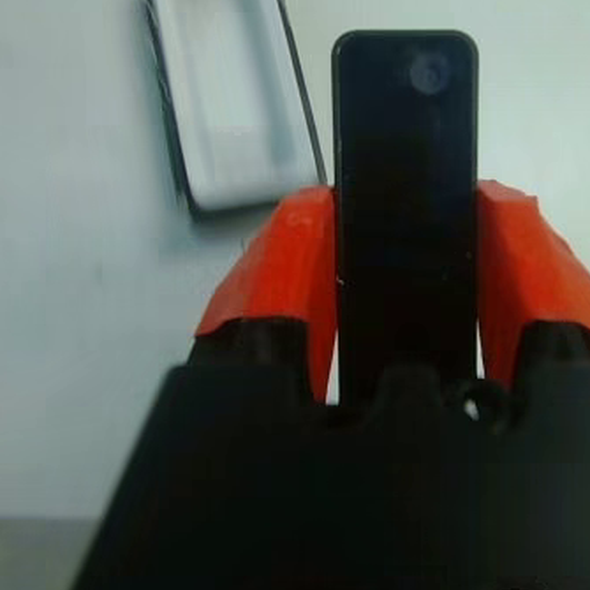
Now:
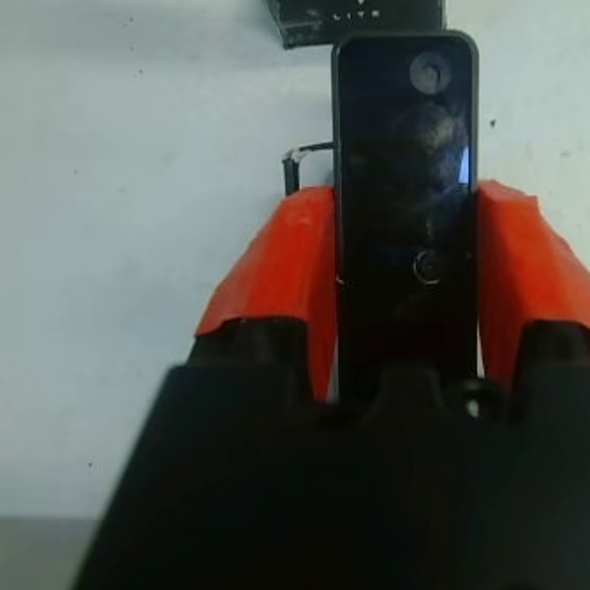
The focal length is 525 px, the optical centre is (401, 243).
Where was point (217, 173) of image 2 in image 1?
out of view
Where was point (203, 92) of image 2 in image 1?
out of view
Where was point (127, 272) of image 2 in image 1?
[11, 59]
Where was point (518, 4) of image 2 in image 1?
out of view
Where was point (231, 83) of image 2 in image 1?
out of view
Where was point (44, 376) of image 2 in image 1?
out of view
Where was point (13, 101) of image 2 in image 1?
out of view
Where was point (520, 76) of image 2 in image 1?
out of view
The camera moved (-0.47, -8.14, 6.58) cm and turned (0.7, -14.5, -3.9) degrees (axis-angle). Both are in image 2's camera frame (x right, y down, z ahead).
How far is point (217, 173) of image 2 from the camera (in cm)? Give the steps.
Same point in image 1: out of view, so can't triangulate
Estimated depth ~ 16.3 cm
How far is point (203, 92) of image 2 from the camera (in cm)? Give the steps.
Same point in image 1: out of view, so can't triangulate
Estimated depth ~ 17.1 cm
